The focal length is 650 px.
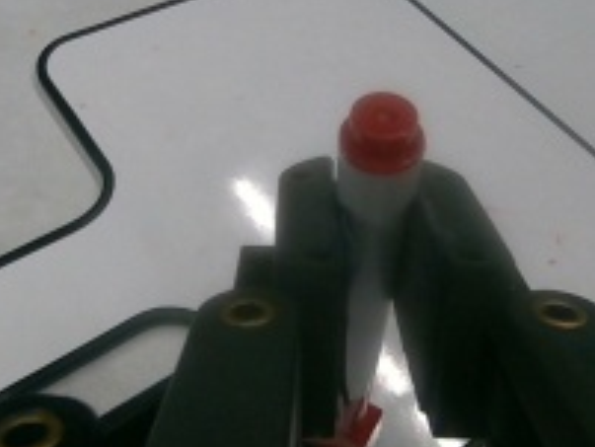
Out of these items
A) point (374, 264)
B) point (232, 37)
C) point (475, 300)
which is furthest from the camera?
point (232, 37)

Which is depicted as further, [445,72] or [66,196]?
[445,72]

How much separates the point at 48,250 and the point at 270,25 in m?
0.132

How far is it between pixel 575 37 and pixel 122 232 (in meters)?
0.223

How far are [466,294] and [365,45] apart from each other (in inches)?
8.21

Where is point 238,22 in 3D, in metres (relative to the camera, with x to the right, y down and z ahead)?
(-0.025, -0.084, 0.265)

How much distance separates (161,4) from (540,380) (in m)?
0.243

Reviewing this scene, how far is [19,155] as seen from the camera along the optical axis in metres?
0.220

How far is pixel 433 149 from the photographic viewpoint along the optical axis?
238 millimetres

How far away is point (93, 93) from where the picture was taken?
0.769ft

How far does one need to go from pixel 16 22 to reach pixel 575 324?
25.2cm

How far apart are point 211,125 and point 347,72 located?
6.2 cm

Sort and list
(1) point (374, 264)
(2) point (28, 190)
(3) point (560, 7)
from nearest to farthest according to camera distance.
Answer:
(1) point (374, 264)
(2) point (28, 190)
(3) point (560, 7)

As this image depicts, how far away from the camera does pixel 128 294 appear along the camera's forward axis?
191 millimetres

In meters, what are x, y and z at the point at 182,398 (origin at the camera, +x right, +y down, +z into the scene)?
(-0.011, 0.016, 0.060)

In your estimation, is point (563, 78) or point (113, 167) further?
point (563, 78)

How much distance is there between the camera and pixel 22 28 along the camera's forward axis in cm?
25.4

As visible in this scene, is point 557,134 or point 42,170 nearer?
point 42,170

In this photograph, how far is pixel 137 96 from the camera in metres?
0.236

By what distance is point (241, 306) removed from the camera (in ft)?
0.242

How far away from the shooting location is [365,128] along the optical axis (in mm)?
85

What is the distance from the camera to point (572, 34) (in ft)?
0.959

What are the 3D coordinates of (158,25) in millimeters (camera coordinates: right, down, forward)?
(-56, -81, 259)
